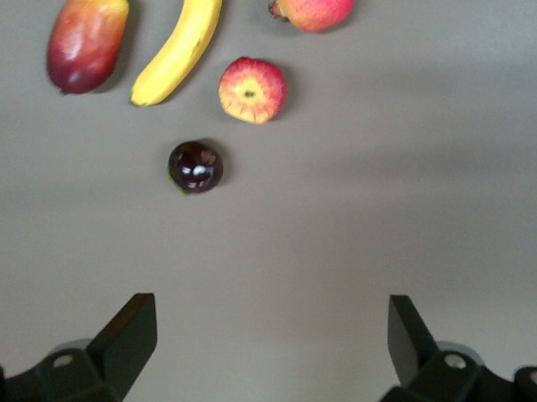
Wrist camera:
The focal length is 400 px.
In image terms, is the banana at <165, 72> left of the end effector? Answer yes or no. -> yes
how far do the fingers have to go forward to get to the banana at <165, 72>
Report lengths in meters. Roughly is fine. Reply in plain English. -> I'd say 0.27 meters.
